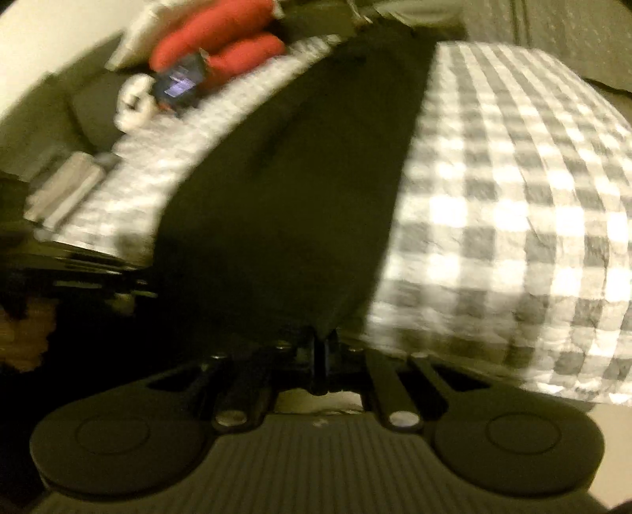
Q: Pixel (391, 23) or pixel (185, 115), farther from camera?
A: pixel (391, 23)
Q: How far is the red pillow @ (221, 40) from where the picture was taken (centimetres)?
A: approx. 54 cm
Q: Need depth of pixel (342, 309) from the camera. Report lengths in centimetres.
A: approx. 15 cm
Q: Tell me which of pixel (198, 103) and pixel (490, 346) is more distant from the lens.
A: pixel (198, 103)
Q: what is distance of pixel (255, 206) to the camera
Report lengths in centimetres.
A: approx. 20 cm
Q: i need the depth for pixel (294, 314)
Report lengths in centimetres.
A: approx. 16 cm
